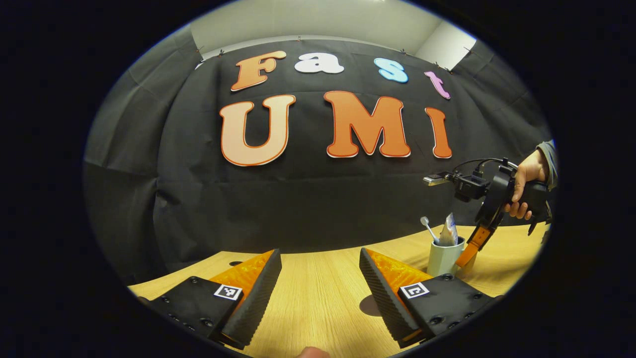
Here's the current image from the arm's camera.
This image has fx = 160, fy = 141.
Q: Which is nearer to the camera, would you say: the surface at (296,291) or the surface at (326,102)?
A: The surface at (296,291).
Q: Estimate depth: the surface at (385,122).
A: About 64.3 cm.
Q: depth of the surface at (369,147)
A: About 62.4 cm.
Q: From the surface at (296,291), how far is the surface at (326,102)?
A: About 77.1 cm.
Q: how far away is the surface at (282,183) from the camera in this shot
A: About 61.0 cm.
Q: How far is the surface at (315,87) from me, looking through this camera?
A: About 61.4 cm.
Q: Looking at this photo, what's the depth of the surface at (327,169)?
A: About 61.7 cm.
